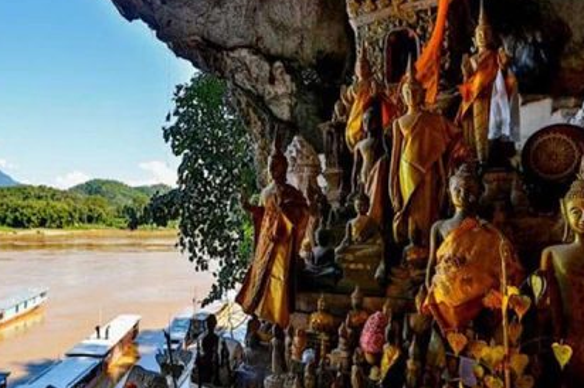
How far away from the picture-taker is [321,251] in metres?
5.31

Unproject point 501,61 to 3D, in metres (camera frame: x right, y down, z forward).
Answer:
(2.29, -1.47, 5.41)

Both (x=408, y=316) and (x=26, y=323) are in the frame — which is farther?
(x=26, y=323)

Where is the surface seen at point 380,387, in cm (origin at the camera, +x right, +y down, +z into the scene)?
(64, 142, 351)

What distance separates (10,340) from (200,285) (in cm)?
1188

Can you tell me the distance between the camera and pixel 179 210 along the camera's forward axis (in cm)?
1276

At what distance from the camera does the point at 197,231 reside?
12677 millimetres

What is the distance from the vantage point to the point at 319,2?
994 centimetres

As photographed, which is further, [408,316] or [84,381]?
[84,381]

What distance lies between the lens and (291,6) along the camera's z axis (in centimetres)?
999

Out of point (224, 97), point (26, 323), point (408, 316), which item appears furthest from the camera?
point (26, 323)

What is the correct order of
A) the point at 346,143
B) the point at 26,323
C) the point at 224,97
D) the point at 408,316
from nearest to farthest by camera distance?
the point at 408,316
the point at 346,143
the point at 224,97
the point at 26,323

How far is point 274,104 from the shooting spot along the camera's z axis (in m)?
11.1

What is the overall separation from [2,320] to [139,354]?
6.03 metres

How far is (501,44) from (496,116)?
4.30 metres

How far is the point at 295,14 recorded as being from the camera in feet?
33.1

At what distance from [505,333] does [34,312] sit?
21.3 metres

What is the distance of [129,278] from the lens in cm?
2959

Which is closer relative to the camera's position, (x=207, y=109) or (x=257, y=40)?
(x=257, y=40)

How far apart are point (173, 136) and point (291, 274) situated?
8.96 m

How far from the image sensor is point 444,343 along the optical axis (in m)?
3.44

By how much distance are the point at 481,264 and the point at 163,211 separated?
35.8 ft

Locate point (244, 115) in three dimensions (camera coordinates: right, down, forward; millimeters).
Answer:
(-1244, -2029, 11997)
